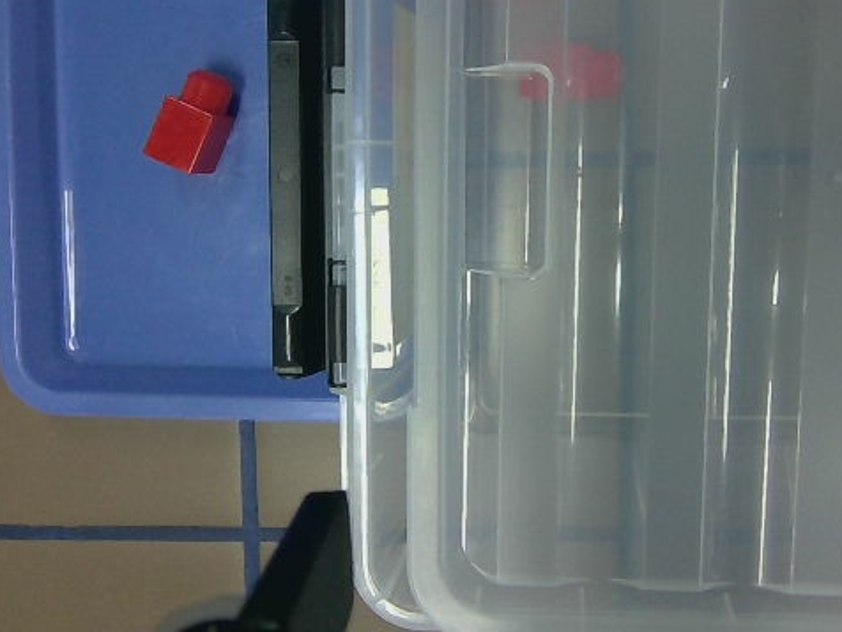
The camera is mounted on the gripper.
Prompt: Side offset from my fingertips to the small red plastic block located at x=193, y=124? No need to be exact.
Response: 8 in to the left

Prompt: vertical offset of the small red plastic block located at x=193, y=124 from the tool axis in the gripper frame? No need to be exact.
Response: 3 in up

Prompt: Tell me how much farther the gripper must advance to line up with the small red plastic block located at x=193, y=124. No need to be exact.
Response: 12 in

